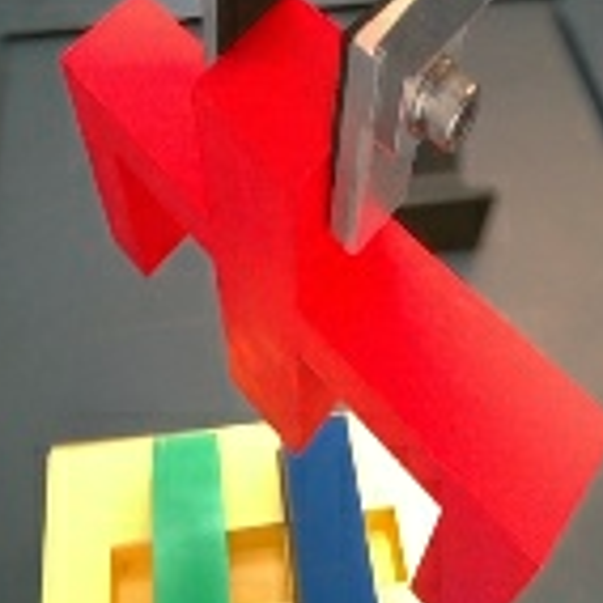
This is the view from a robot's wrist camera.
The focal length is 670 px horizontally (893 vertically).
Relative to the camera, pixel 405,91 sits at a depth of 5 inches.
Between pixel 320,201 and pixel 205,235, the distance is 2 inches.
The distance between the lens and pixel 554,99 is 24 inches.
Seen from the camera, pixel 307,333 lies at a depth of 6 inches.
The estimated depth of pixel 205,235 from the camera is 7 inches.
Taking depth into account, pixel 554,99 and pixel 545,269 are 6 inches apart.
